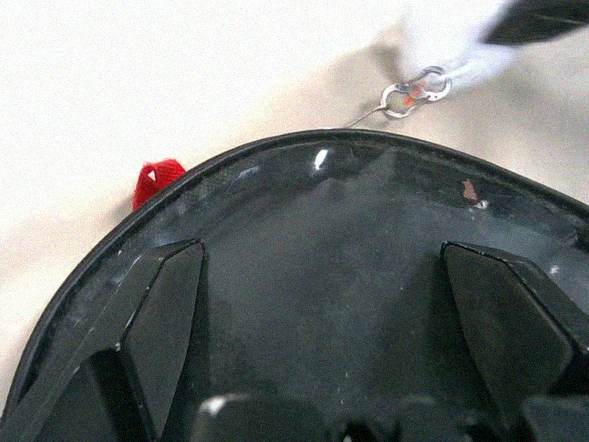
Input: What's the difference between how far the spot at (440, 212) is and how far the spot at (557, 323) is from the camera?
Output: 5.5 cm
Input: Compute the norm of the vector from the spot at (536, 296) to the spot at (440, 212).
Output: 5.3 cm
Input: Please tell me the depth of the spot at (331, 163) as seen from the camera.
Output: 12.0 cm
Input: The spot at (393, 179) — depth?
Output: 12.0 cm
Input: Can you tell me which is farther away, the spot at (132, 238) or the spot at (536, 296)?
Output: The spot at (132, 238)
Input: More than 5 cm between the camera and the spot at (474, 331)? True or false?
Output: True
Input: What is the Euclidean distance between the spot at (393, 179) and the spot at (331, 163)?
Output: 2.1 cm
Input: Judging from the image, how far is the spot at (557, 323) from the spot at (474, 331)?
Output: 2.5 cm
